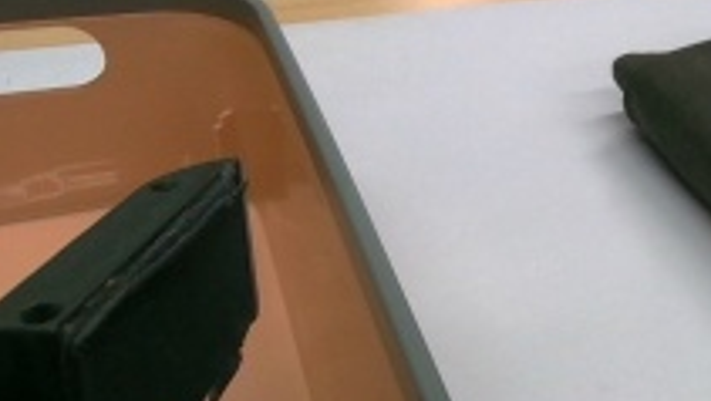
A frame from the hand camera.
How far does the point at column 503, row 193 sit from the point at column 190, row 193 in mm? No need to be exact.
Approximately 232 mm.

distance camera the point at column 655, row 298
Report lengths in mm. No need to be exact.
Approximately 253 mm.

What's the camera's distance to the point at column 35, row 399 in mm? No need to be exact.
Approximately 67 mm.

